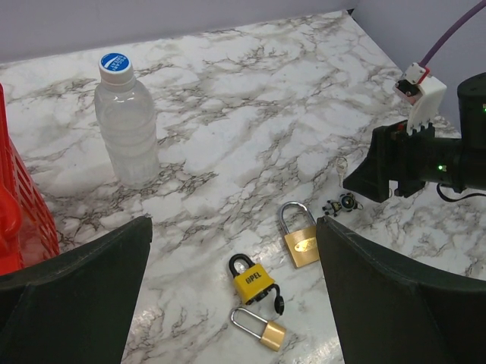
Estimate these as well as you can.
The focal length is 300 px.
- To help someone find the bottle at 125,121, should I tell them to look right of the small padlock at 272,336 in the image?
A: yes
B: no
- B
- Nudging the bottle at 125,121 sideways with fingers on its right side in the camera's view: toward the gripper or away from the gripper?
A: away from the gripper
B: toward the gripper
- A
